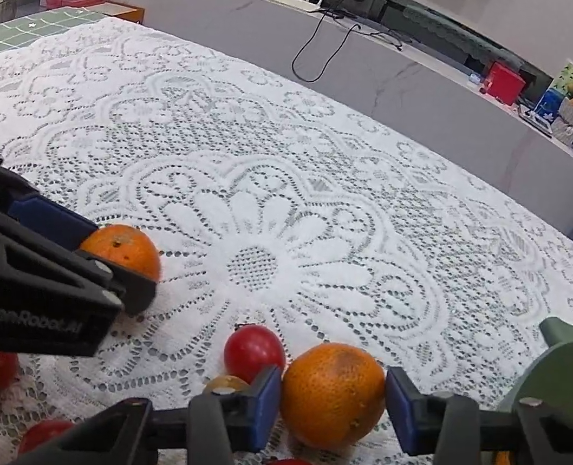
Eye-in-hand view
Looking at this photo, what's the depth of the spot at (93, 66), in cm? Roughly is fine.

The camera is 40 centimetres from the spot at (93, 66).

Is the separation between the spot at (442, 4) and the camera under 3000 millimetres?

yes

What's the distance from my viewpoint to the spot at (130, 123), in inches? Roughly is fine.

It's 13 inches away.

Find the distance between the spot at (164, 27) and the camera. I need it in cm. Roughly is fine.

Looks like 165 centimetres.

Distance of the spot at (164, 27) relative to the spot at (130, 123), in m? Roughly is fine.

I get 1.64 metres.

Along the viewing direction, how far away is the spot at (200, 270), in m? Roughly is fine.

It's about 0.23 metres away.

